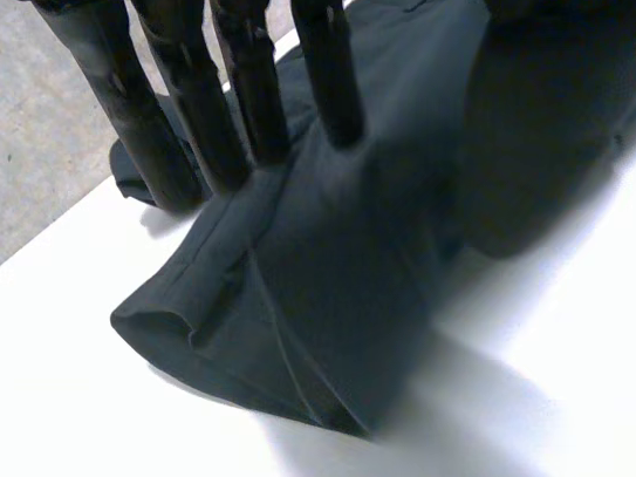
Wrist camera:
Operator: Depth of pixel column 443, row 434 from the viewer?
Options: 0.094 m | 0.170 m | 0.310 m
Robot: 0.170 m
Operator: From this vantage point, how far off is pixel column 328, row 467?
Options: 0.180 m | 0.043 m | 0.021 m | 0.088 m
Robot: 0.180 m
Operator: Checking: how far is pixel column 113, row 231 from my camera right now?
Options: 0.240 m | 0.473 m
Robot: 0.473 m
Operator: How far away from the viewer does pixel column 65, row 370 sit?
Options: 0.496 m | 0.781 m | 1.232 m | 0.314 m
Robot: 0.314 m
